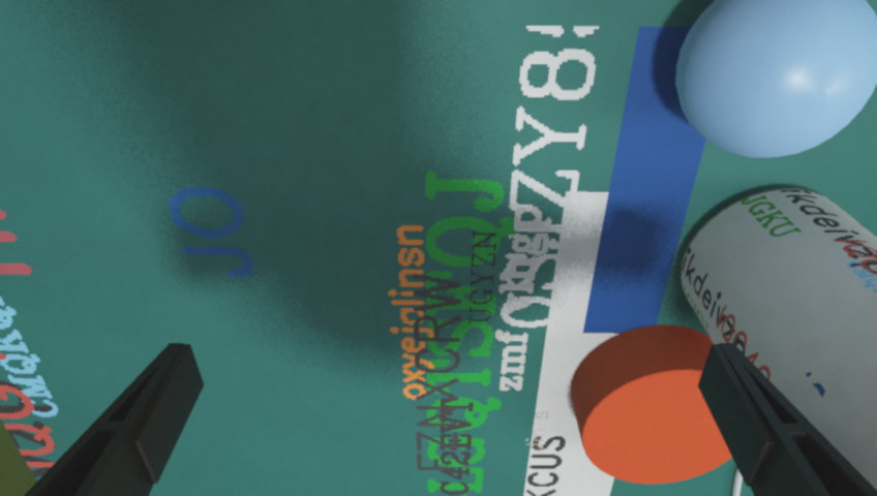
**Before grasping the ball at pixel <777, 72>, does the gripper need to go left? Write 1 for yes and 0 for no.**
0

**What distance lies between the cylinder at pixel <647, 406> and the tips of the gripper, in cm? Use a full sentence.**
The straight-line distance between the gripper tips and the cylinder at pixel <647, 406> is 10.8 centimeters.

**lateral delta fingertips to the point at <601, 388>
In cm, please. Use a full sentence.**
I need to move sideways to line up with the point at <601, 388>, and the move is 5.4 centimeters to the right.

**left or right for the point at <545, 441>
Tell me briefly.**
The point at <545, 441> is positioned to the gripper's right.

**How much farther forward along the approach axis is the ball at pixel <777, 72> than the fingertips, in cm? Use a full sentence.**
Along where the gripper points, the separation between its tips and the ball at pixel <777, 72> is 3.3 centimeters.

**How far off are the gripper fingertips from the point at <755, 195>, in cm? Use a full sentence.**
The gap from the gripper tips to the point at <755, 195> is around 11.6 centimeters.

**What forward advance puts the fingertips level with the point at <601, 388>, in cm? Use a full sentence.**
Moving straight along its axis, the tool tip reaches the level of the point at <601, 388> after 5.3 centimeters.

